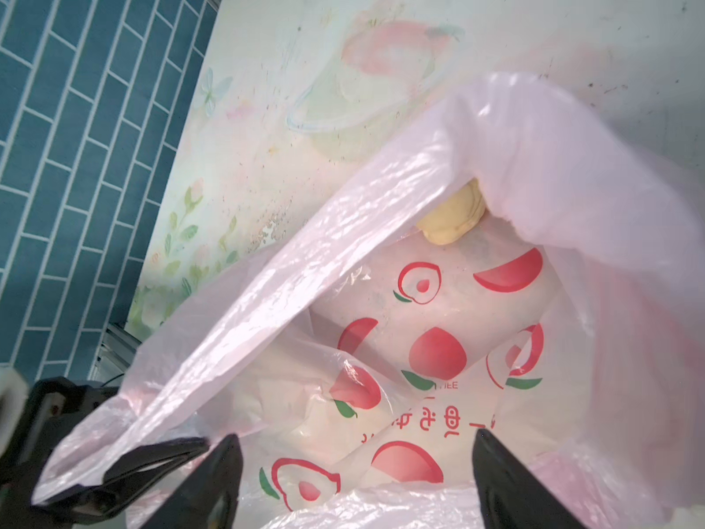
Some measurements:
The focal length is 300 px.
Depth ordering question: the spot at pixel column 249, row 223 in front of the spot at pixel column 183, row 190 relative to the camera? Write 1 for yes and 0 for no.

1

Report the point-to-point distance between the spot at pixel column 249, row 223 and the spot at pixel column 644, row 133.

approx. 48.7 cm

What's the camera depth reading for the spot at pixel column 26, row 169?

approx. 50.7 cm

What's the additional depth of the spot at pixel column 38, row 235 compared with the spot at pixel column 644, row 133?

approx. 26.4 cm

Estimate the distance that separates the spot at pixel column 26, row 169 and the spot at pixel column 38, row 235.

approx. 10.5 cm

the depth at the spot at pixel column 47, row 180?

approx. 53.0 cm

